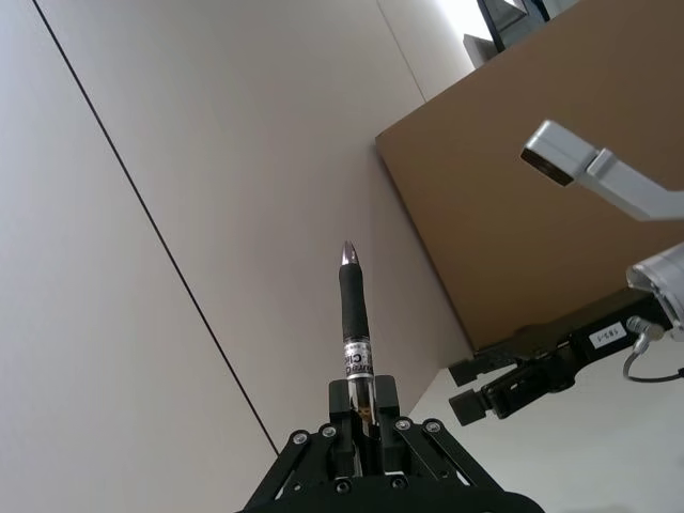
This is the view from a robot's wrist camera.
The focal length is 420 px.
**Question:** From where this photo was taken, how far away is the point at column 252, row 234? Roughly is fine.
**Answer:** 63 centimeters.

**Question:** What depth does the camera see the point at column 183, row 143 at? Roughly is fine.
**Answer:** Estimated at 58 centimeters.

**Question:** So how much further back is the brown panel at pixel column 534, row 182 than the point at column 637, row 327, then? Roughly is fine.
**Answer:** The gap is 51 centimeters.

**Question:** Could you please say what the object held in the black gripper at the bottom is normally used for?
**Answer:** It is normally used for writing.

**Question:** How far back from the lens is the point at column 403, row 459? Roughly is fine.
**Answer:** Roughly 15 centimeters.

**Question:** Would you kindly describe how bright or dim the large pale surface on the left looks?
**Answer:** It looks somewhat dim and greyish, with soft, fairly even lighting.

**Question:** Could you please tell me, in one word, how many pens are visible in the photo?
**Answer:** One

